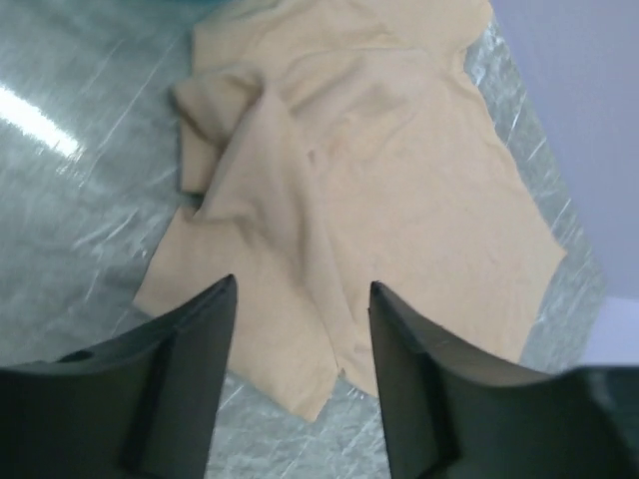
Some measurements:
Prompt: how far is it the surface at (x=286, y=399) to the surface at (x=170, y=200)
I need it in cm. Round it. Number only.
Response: 20

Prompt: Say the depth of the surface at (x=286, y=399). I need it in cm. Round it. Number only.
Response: 34

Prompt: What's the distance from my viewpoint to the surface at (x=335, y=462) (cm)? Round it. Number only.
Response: 39

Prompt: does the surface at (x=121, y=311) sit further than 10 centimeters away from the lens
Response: Yes.

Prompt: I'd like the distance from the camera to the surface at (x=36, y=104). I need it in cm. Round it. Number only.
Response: 21

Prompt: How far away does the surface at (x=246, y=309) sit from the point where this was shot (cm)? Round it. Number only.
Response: 30

